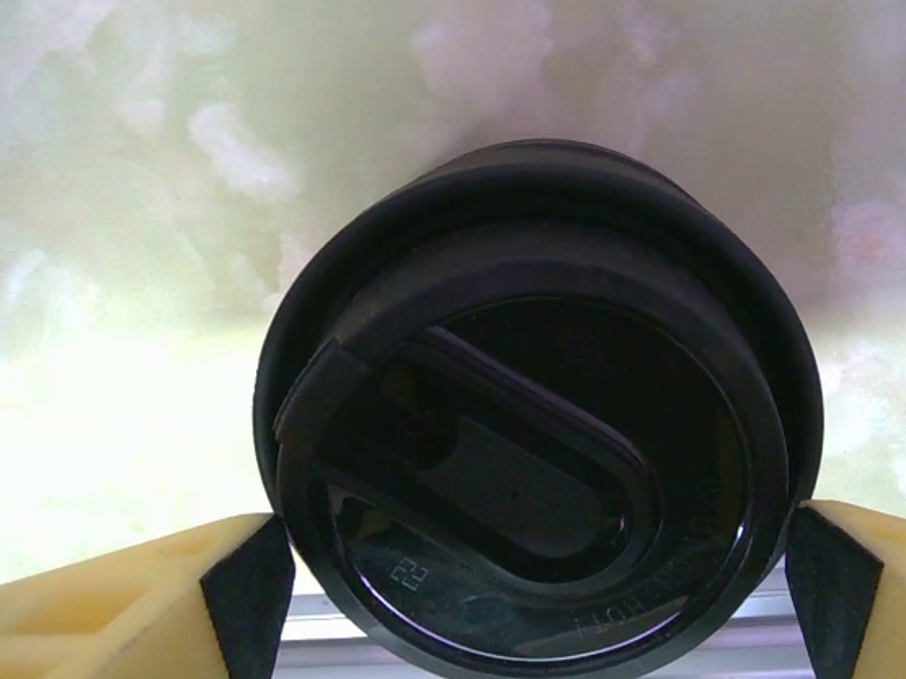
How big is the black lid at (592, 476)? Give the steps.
Actual span ≈ 8.0 cm
Edge pixels: (344, 228), (728, 612)
Span in the image = √((728 - 344)² + (612 - 228)²) = 543 px
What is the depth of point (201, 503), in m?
0.165
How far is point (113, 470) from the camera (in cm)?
16.3
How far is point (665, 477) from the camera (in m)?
0.087
